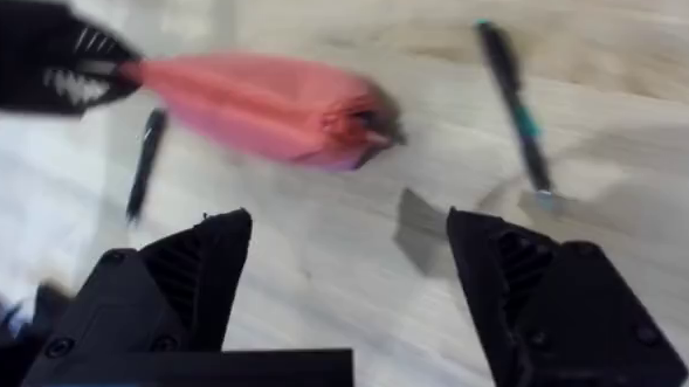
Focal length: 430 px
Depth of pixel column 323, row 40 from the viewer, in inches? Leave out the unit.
15

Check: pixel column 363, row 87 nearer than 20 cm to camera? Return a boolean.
false

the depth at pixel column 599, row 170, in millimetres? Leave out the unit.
287

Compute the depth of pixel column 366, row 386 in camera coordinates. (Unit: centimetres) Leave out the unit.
38

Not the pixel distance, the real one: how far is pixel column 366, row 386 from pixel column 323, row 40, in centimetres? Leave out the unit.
31

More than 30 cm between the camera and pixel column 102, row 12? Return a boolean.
true

